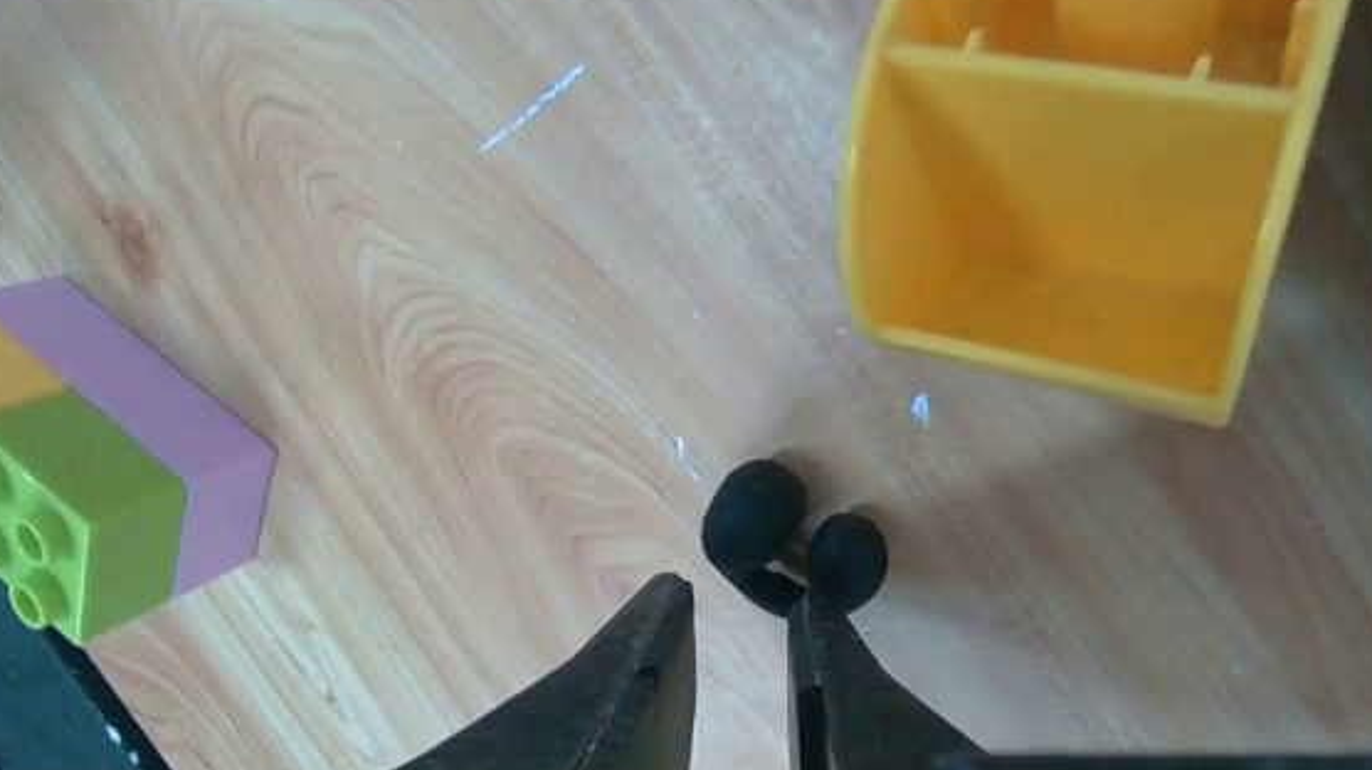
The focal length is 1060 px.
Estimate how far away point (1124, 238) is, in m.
0.085
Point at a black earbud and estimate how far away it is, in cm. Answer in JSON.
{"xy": [758, 502], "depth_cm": 15.1}
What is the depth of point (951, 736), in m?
0.089
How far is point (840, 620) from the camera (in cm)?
12.3
